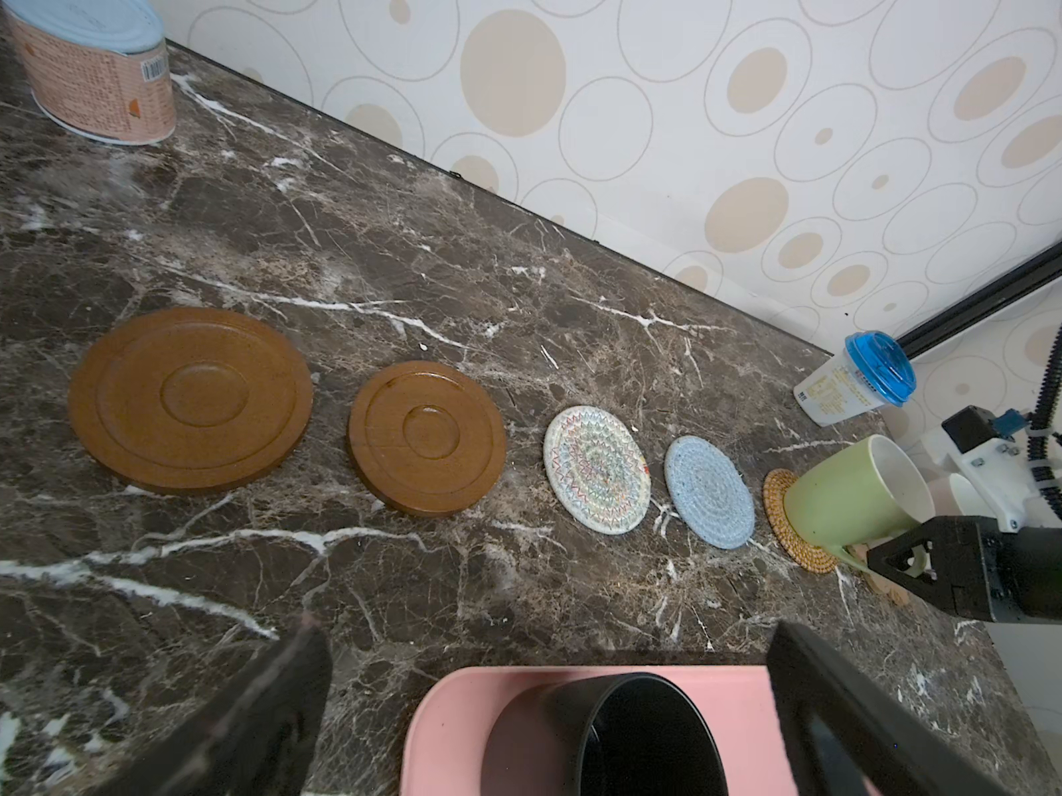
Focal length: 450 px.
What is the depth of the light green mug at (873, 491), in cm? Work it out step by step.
Physical size ≈ 12.2 cm
Endpoints: (806, 540), (912, 463)
Size in the image = √((912 − 806)² + (540 − 463)²) = 131 px
Distance = focal length × physical size ÷ size in the image = 450 × 12.2 ÷ 131 = 41.9 cm
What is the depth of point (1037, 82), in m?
0.472
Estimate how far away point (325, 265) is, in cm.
34.5
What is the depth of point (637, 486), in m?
0.384
